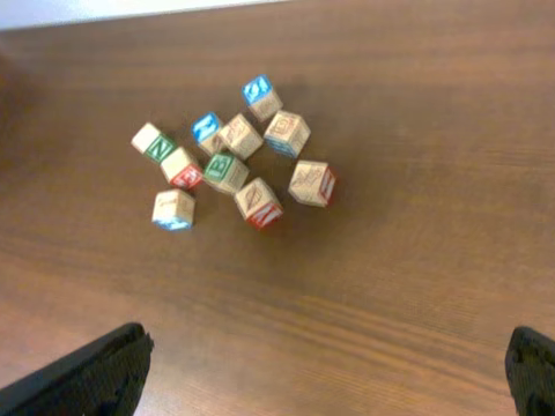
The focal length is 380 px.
the block near [258, 206] ahead of fingertips along the tool axis (inches): 9.8
the block near [258, 206] offset left or right of the gripper (inches): left by 2.6
